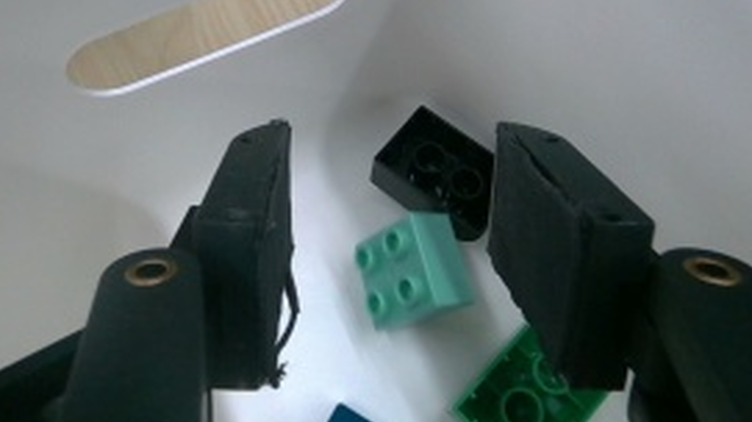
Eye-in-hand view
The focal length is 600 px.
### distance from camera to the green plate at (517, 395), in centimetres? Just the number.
18.6

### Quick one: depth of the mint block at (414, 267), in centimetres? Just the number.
19.5

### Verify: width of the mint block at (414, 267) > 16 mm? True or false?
true

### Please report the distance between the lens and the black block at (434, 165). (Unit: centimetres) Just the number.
22.3

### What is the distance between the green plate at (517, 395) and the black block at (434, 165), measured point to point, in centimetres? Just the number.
8.1

